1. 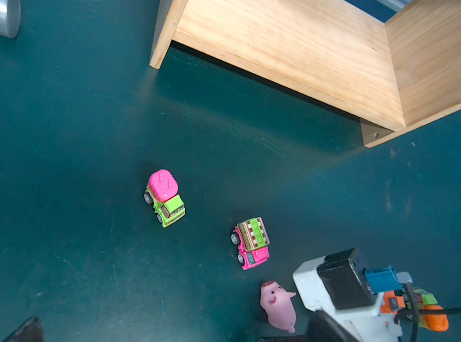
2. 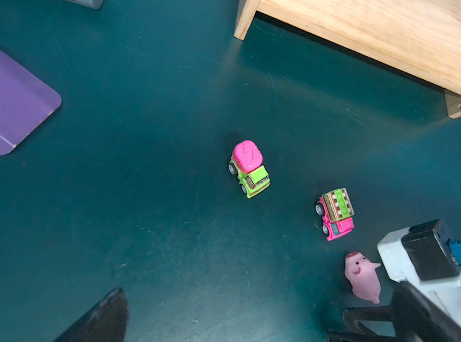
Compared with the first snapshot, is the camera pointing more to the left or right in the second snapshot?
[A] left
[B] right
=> [A]
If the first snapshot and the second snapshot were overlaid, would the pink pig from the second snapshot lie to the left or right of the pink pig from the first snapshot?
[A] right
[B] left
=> [A]
